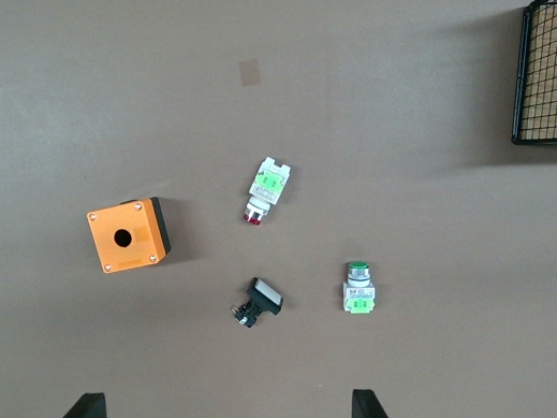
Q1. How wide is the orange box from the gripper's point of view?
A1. approximately 85 millimeters

